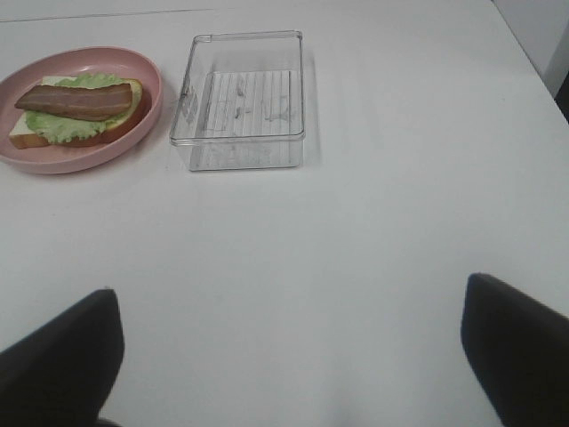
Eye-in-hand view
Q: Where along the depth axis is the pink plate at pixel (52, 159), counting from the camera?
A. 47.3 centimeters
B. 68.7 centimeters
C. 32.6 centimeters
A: A
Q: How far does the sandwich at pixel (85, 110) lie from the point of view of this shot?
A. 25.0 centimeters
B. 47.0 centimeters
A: B
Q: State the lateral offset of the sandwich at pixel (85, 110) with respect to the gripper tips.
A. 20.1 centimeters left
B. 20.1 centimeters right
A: A
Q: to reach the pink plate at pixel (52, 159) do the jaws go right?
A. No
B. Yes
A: A
